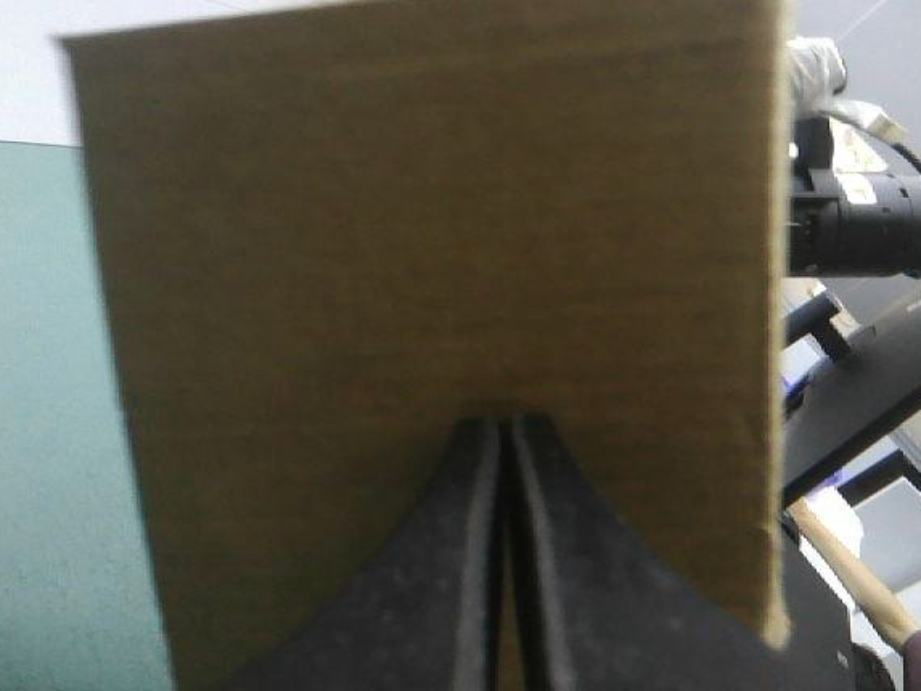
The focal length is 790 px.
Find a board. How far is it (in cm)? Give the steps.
Pixel: (441, 209)
Edge pixels: (120, 385), (783, 274)
Size in the image = sqrt((783 - 120)^2 + (385 - 274)^2) = 672 px
True size: about 10.4 cm
Depth = focal length * true size / size in the image = 790 * 10.4 / 672 = 12.2 cm
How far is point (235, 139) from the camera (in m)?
0.12
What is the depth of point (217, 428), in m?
0.13
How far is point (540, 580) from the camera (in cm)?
7.5
